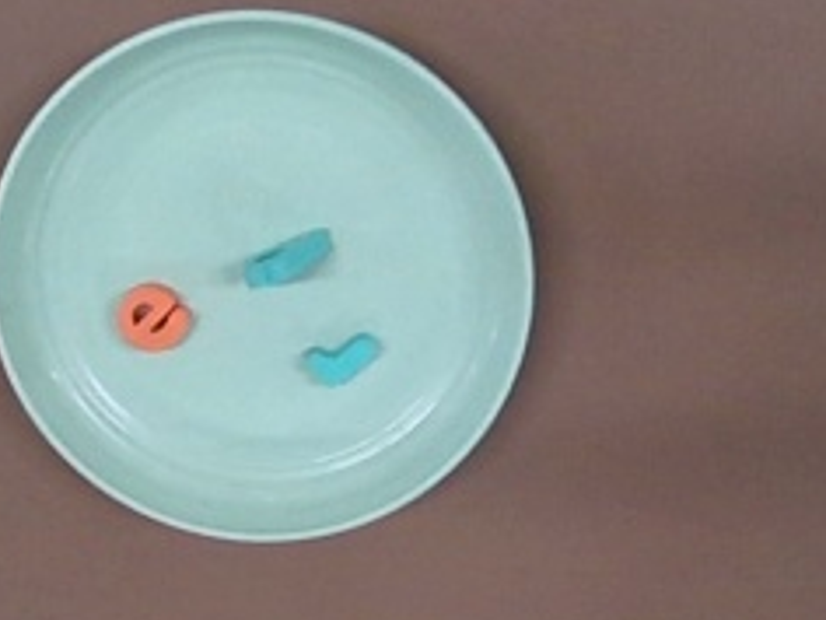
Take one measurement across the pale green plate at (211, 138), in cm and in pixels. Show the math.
Physical span ≈ 19.6 cm
Opposite edges: (259, 12), (259, 537)
Span in the image = 537 - 12 = 525 px
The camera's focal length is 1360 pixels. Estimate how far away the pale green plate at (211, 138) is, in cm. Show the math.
Distance from the camera = focal length * physical span / span in the image = 1360 * 19.6 / 525 = 50.8 cm
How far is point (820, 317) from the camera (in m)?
0.518
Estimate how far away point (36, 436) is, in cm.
54.0
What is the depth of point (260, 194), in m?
0.497
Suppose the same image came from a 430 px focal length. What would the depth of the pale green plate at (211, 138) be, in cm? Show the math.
Distance from the camera = focal length * physical span / span in the image = 430 * 19.6 / 525 = 16.1 cm
